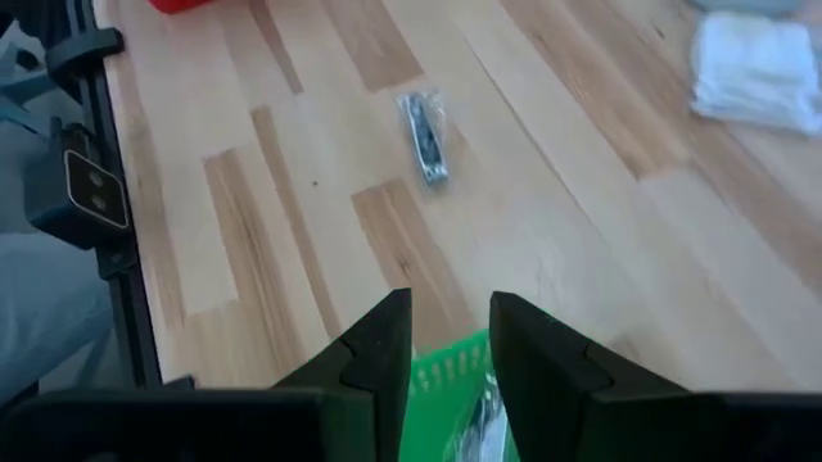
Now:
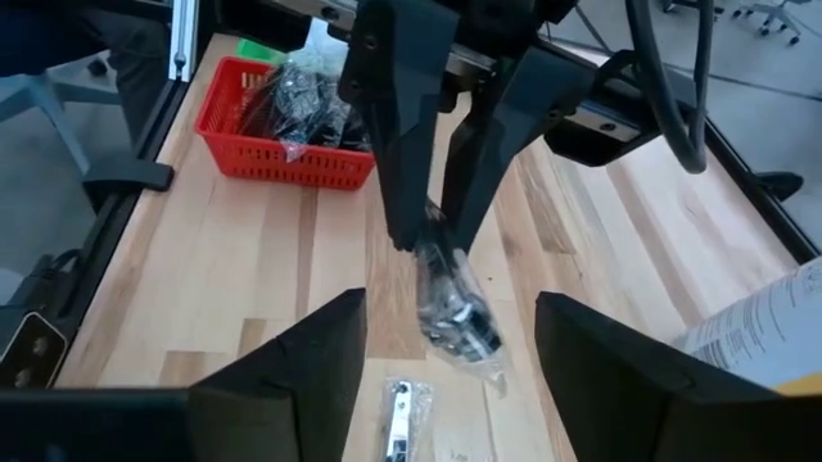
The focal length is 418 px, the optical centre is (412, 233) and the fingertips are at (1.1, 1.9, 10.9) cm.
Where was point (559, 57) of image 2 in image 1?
out of view
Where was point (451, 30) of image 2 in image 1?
out of view
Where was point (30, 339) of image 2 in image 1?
[83, 174]
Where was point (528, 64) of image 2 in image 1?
out of view
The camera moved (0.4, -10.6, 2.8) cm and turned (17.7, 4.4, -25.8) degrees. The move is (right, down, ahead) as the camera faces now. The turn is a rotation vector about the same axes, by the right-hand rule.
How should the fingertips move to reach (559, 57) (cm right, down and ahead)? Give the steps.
In image 1: out of view, so can't triangulate
Depth by eye: about 13.9 cm
Right of the camera = (x - centre x) * depth / focal length = (559 - 412) * 13.9 / 418 = 4.9 cm
Down from the camera = (y - centre y) * depth / focal length = (57 - 233) * 13.9 / 418 = -5.9 cm
Offset = (right, down, depth) - fingertips = (4.9, -5.9, 13.9) - (1.1, 1.9, 10.9) = (3.8, -7.8, 3.0) cm
Between the fingers? no
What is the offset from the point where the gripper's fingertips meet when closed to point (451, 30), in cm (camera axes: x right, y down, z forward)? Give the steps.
In image 1: out of view, so can't triangulate
Depth by eye: about 12.9 cm
Right of the camera = (x - centre x) * depth / focal length = (451 - 412) * 12.9 / 418 = 1.2 cm
Down from the camera = (y - centre y) * depth / focal length = (30 - 233) * 12.9 / 418 = -6.3 cm
Offset = (right, down, depth) - fingertips = (1.2, -6.3, 12.9) - (1.1, 1.9, 10.9) = (0.1, -8.2, 2.0) cm
Between the fingers? no
